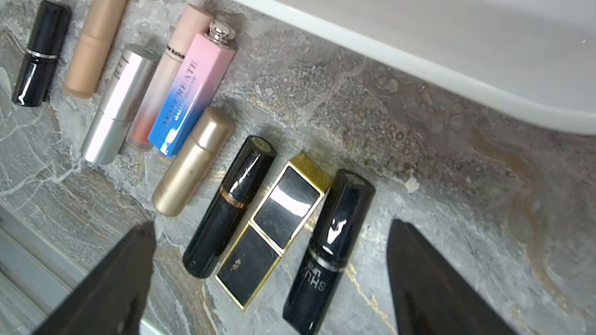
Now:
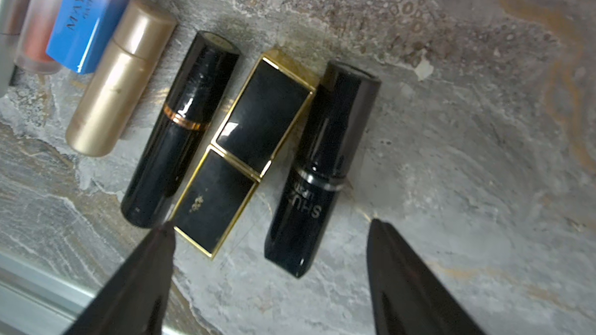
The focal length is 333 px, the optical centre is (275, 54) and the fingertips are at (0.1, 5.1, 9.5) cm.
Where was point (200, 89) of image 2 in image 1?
[246, 179]
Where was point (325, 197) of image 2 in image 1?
[329, 275]
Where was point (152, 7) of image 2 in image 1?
[218, 114]
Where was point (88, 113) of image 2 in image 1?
[169, 185]
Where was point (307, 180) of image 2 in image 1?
[316, 260]
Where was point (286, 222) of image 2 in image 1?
[300, 291]
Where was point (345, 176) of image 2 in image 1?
[346, 262]
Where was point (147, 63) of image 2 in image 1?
[212, 154]
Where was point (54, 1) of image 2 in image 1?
[157, 105]
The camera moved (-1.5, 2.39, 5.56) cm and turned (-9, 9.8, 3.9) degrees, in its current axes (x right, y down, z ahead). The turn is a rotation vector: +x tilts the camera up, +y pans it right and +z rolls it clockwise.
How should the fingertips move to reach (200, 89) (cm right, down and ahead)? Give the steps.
Same point in image 1: (246, 179)
Lens distortion: small, but non-square pixels can throw off triangulation
Depth by eye: about 12.8 cm
Right of the camera = (x - centre x) * depth / focal length = (200 - 275) * 12.8 / 333 = -2.9 cm
Down from the camera = (y - centre y) * depth / focal length = (89 - 54) * 12.8 / 333 = 1.3 cm
From the fingertips = (right, down, depth) - fingertips = (-2.9, 1.3, 12.8) - (0.1, 5.1, 9.5) = (-3.0, -3.8, 3.3) cm
Between the fingers? no
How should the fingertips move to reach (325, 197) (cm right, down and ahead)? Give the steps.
Same point in image 1: (329, 275)
Lens distortion: small
Corrected for the turn = (329, 275) rotated by (9, -9.8, -3.9) degrees = (281, 202)
Parallax in x = 281 - 325 = -44 px
Pixels from centre = 281 - 275 = 6 px
Depth = (focal length * move right - pixels from centre * move ahead) / parallax = (333 * (-1.5) - 6 * 5.56) / (-44) = (-499.5 - 33.36) / (-44) = -532.86 / (-44) = 12.1 cm
Right of the camera: about 1.8 cm
Down from the camera: about 4.8 cm
From the fingertips = (right, down, depth) - fingertips = (1.8, 4.8, 12.1) - (0.1, 5.1, 9.5) = (1.7, -0.3, 2.6) cm
Between the fingers? no
